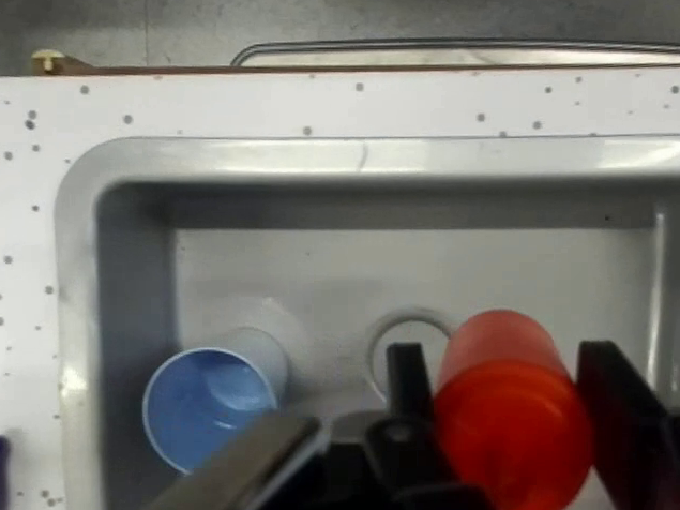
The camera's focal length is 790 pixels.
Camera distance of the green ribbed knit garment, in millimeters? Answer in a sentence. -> I can't find the green ribbed knit garment in this picture.
is there a light blue cup here -> Yep
Can you see a sink? -> Yep
